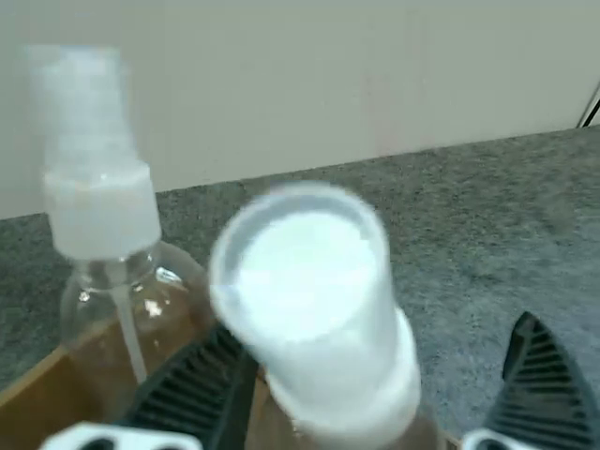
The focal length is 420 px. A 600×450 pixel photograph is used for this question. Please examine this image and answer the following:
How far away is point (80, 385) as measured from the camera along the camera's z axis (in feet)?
0.566

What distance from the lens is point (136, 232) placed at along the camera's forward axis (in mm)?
100

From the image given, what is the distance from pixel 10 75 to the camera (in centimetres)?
23.4

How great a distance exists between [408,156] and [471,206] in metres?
0.071

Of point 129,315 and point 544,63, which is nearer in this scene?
point 129,315

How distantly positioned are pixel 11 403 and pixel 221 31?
0.209 m

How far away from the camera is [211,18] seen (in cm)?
24.2

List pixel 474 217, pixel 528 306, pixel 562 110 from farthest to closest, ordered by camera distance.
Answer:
pixel 562 110 → pixel 474 217 → pixel 528 306

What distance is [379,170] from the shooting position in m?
0.319

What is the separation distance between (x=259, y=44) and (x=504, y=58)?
177mm

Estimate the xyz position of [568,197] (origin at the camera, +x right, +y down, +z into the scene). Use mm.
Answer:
(174, -19, 288)

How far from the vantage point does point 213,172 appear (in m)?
0.306

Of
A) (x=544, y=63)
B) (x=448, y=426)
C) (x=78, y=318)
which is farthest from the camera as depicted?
(x=544, y=63)

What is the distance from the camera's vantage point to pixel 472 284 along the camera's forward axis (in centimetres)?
23.3

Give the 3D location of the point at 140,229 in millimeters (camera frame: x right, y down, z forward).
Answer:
(-41, 1, 101)

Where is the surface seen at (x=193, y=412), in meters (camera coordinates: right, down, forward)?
(-0.024, 0.038, 0.086)

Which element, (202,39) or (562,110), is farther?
(562,110)

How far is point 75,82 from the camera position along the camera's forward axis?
8.4 centimetres

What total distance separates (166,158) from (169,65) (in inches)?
2.52

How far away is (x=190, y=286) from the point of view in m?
0.123

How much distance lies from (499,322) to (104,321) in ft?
0.603

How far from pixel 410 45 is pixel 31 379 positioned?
0.898 feet

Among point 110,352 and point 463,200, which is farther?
point 463,200
